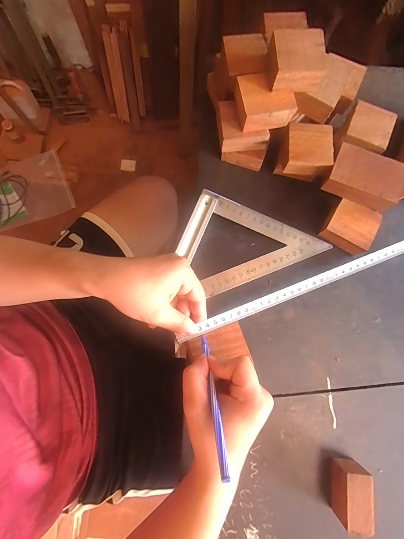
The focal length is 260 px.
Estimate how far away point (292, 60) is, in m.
0.286
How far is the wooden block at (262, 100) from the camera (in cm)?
32.1
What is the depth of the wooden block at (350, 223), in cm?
35.6
